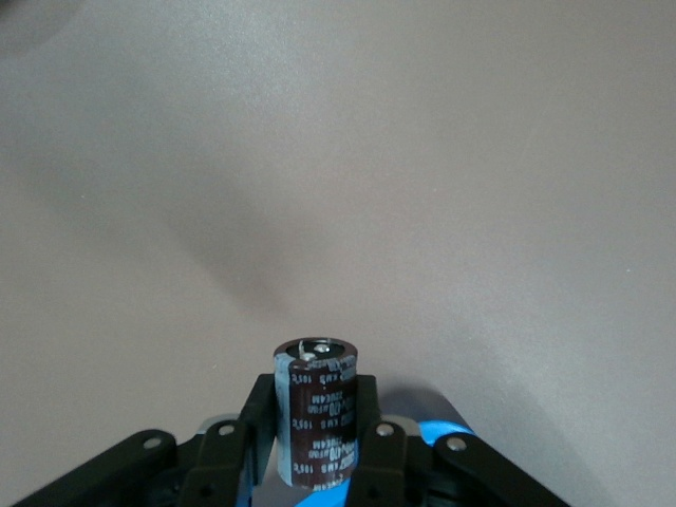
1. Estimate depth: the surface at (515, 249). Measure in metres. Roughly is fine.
Approximately 0.25 m
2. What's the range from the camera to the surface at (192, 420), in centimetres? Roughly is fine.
Approximately 27 cm
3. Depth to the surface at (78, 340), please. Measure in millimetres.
Approximately 264 mm
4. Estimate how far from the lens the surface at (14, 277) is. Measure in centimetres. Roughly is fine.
Approximately 26 cm
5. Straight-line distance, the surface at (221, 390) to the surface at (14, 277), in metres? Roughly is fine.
Approximately 0.15 m
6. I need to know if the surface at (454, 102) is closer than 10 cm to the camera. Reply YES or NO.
NO
